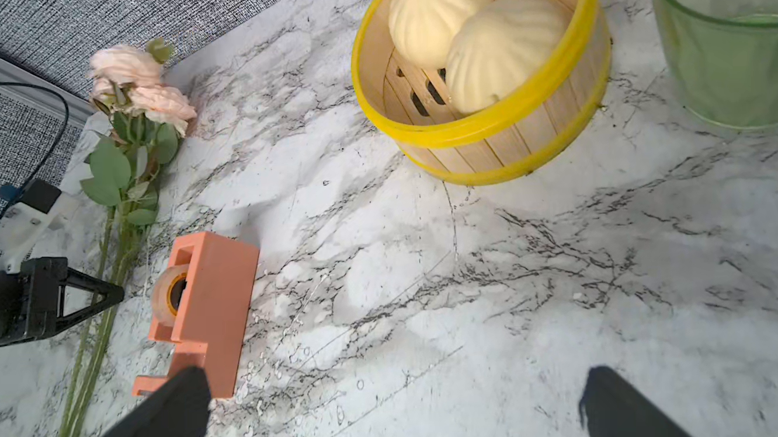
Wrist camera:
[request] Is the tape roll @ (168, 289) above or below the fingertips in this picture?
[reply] The tape roll @ (168, 289) appears above the fingertips in the picture.
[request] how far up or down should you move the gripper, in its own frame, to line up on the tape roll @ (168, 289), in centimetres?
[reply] You'd move 12.4 cm down.
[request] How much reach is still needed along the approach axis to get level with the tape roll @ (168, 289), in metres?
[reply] Around 0.170 m to go.
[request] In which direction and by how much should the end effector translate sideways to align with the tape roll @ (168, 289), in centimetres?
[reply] From here, 18.1 cm to the left.
